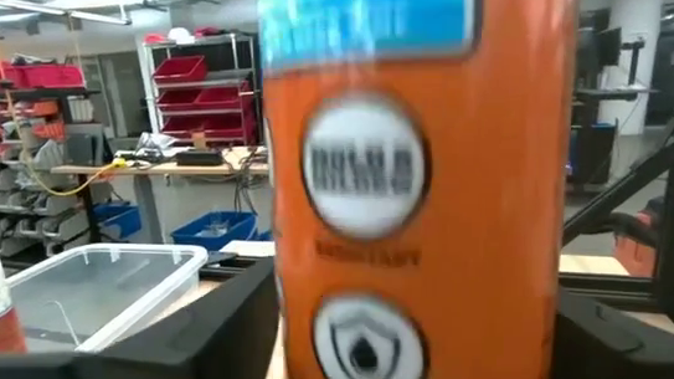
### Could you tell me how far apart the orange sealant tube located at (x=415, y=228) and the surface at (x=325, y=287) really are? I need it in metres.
roughly 0.02 m

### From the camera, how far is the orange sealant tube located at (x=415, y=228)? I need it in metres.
roughly 0.06 m

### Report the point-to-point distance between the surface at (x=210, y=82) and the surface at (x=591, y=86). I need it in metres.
roughly 3.99 m

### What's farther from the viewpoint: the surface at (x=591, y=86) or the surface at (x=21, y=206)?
the surface at (x=591, y=86)

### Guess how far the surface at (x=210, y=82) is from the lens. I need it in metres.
roughly 4.68 m

